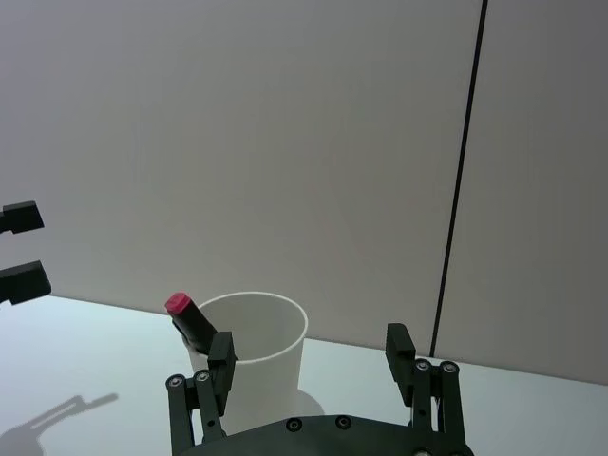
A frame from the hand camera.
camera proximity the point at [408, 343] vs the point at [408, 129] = the point at [408, 343]
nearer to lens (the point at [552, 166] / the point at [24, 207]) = the point at [24, 207]
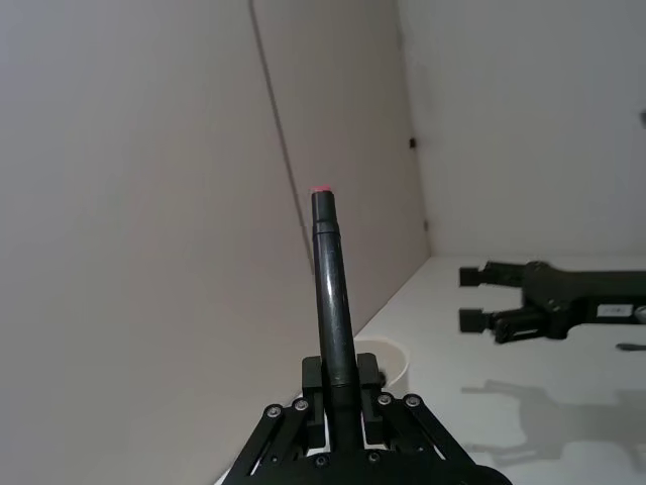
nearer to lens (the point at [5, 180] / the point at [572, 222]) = the point at [5, 180]
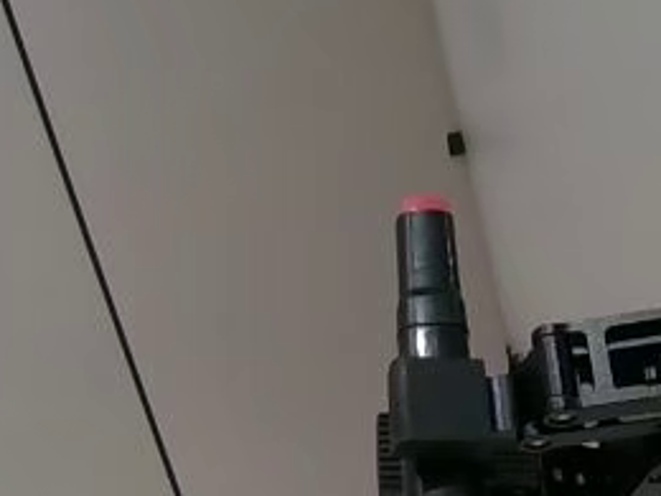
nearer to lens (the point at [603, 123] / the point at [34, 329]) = the point at [34, 329]
